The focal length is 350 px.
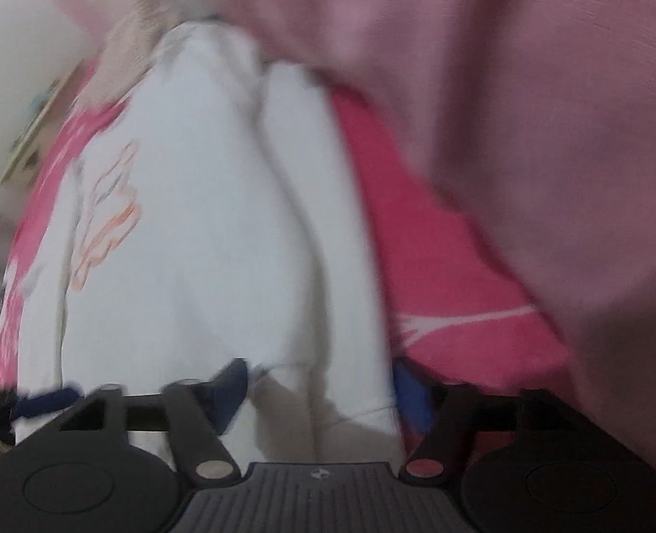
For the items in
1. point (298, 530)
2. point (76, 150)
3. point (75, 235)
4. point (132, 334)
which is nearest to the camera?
point (298, 530)

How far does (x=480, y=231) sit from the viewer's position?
6.29 inches

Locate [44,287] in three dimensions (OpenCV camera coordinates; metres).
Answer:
(-0.365, 0.023, 0.363)

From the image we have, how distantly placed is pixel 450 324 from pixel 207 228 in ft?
0.572

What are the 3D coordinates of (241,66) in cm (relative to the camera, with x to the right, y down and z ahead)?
(-7.7, -18.3, 29.0)

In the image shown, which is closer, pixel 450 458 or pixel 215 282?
pixel 450 458

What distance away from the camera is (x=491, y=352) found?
0.139 m

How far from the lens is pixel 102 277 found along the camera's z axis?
306 mm

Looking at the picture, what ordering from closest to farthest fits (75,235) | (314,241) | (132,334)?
(314,241)
(132,334)
(75,235)

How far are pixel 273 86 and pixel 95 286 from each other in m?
0.252

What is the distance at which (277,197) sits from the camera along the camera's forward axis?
8.54 inches

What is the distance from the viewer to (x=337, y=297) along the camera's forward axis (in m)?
0.161

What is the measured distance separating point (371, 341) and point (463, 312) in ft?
0.142

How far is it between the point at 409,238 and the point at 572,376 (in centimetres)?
10.0

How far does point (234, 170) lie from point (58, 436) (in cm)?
22.2

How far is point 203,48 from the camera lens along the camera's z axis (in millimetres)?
322

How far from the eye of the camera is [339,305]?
0.159 metres

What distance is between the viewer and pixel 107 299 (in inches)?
11.39

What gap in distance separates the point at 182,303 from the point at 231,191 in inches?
3.30

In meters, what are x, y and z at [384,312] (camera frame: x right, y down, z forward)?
(0.025, 0.020, 0.160)

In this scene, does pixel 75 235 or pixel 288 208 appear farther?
pixel 75 235

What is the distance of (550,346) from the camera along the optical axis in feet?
0.418
